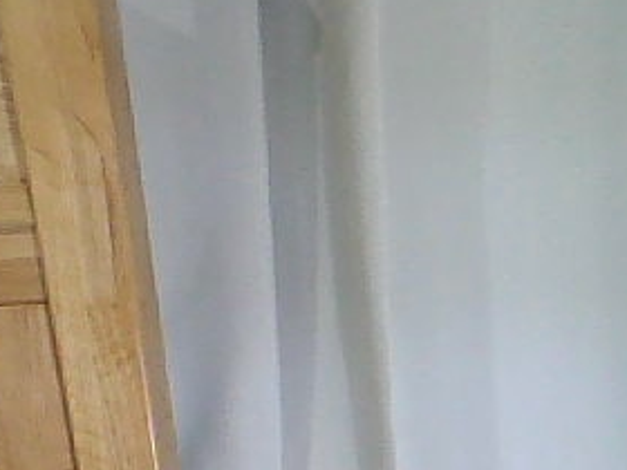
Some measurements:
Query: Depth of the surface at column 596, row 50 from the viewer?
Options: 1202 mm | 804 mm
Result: 804 mm
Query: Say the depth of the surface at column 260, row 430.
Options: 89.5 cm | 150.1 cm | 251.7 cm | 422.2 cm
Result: 89.5 cm
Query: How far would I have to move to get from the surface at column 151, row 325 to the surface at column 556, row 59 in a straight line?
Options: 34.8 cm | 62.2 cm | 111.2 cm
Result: 34.8 cm
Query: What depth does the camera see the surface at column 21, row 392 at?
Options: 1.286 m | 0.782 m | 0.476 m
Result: 0.782 m
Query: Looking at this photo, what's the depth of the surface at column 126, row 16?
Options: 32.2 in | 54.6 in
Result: 32.2 in
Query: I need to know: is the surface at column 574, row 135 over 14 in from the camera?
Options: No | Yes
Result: Yes
